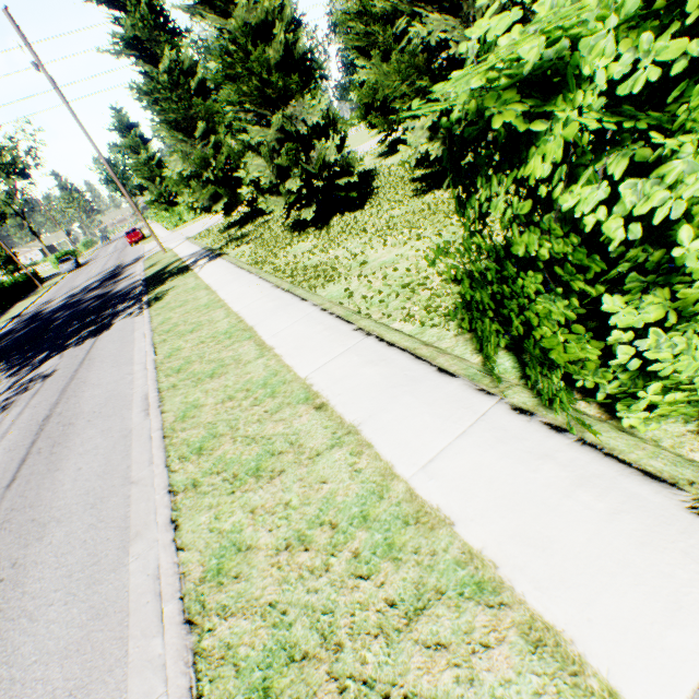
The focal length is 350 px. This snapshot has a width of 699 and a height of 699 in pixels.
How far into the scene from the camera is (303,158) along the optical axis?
10.7m

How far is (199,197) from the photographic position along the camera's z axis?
57.9 ft

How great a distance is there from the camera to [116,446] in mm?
5258

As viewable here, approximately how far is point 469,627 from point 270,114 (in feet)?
41.7

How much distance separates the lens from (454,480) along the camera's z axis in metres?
2.75

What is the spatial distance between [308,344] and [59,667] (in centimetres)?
409

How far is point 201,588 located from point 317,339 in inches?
137

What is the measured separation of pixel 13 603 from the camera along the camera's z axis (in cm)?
348

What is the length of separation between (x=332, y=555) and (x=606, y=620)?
5.48ft

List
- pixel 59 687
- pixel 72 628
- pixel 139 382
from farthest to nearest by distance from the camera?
pixel 139 382 → pixel 72 628 → pixel 59 687

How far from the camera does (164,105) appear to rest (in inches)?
611

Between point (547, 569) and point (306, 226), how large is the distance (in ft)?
43.2

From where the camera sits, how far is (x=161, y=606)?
2900mm

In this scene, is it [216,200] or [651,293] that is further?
[216,200]

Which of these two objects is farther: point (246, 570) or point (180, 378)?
point (180, 378)

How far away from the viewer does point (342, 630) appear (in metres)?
2.20

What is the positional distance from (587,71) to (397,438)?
2775 mm

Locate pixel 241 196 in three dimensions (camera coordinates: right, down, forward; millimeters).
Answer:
(-5627, -8027, 18281)

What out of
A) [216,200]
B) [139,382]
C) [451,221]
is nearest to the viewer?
[139,382]

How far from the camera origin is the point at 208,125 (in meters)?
17.7

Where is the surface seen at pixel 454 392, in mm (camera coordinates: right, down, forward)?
(1060, 434, 3514)

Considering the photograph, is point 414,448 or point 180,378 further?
point 180,378

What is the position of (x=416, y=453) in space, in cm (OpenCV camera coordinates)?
(59, 92, 308)
